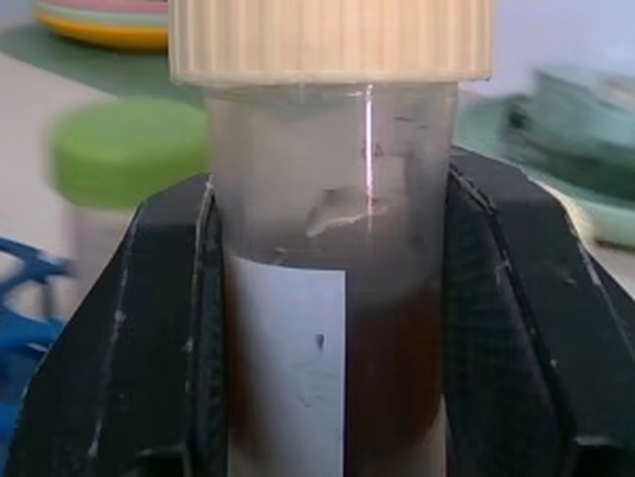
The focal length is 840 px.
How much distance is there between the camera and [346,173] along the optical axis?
7.8 cm

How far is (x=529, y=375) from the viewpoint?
65 mm

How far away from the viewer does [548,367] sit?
0.064m

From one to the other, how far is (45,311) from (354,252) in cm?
19.0

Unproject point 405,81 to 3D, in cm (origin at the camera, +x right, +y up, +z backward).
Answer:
(0.8, 1.4, -7.5)

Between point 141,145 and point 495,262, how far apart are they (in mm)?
106

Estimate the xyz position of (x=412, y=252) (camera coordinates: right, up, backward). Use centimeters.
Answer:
(0.9, -0.1, -8.2)

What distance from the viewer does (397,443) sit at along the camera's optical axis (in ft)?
0.282

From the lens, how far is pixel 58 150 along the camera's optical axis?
0.165 m

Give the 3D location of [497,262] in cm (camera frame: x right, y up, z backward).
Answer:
(1.5, -0.2, -7.3)

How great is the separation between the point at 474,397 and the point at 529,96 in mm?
398

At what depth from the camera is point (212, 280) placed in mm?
76

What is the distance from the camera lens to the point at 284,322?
0.081 metres

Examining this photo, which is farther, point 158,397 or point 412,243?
point 412,243

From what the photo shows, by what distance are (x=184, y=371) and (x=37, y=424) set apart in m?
0.012

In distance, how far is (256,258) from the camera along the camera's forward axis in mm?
82

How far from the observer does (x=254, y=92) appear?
0.078 metres

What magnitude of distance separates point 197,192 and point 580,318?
0.040 m

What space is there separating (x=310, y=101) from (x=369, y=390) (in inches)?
1.11
